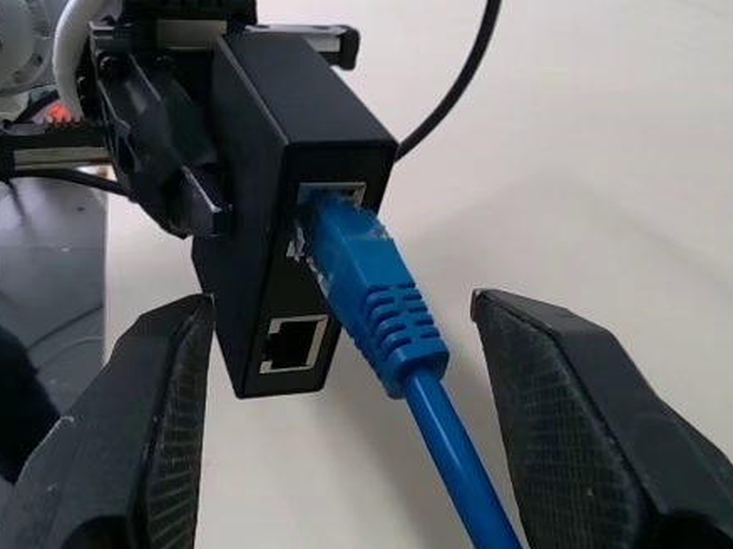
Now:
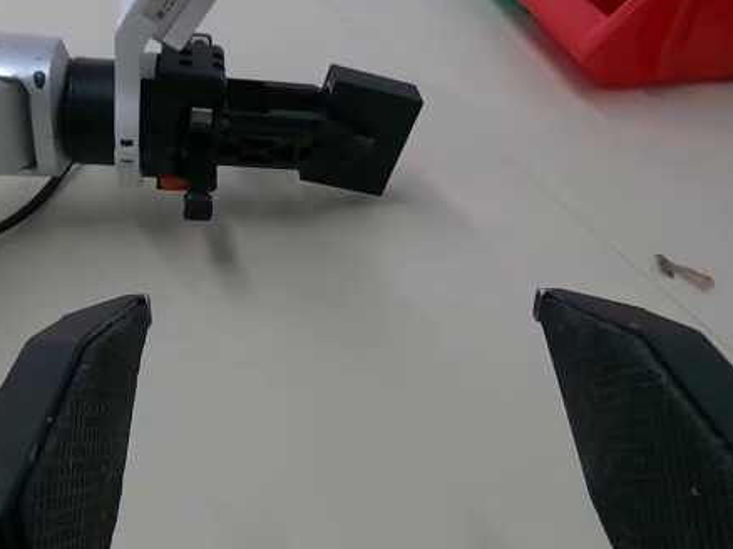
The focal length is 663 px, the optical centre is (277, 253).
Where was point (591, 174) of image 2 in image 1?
out of view
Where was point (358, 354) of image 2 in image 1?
[706, 275]
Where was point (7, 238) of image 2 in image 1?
hidden
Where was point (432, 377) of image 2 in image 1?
out of view
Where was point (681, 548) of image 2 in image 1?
on the gripper
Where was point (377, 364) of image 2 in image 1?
[732, 283]
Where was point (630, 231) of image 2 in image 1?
out of view
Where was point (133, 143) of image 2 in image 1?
moved
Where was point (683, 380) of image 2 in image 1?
on the gripper
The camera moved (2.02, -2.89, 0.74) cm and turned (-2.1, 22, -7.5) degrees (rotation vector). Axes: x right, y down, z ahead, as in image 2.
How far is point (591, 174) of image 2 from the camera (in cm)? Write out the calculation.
Same point in image 1: out of view, so can't triangulate
Depth ≈ 36.0 cm
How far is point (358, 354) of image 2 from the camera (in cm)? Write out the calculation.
Same point in image 1: (706, 275)
Lens distortion: small
With the camera's turn undone = (706, 275) rotated by (2.1, -22, 7.5) degrees = (401, 282)
Shift in y = 282 - 354 = -72 px
Pixels from centre = 282 - 253 = 29 px
Depth = (focal length * move down - pixels from centre * move ahead) / shift = (663 * (-2.89) - 29 * 0.74) / (-72) = (-1916.07 - 21.46) / (-72) = -1937.53 / (-72) = 26.9 cm
